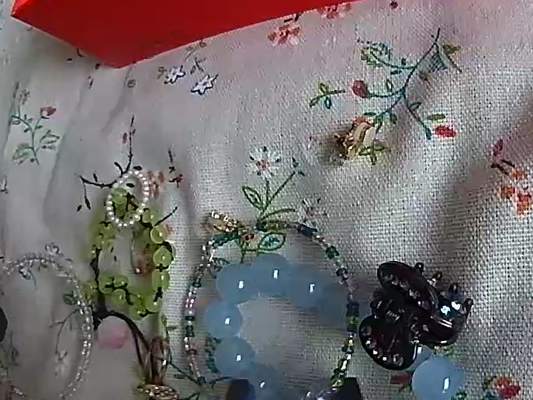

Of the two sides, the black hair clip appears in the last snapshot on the right.
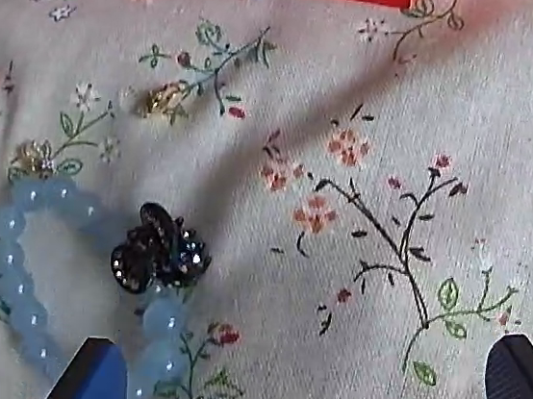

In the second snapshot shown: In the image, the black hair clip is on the left.
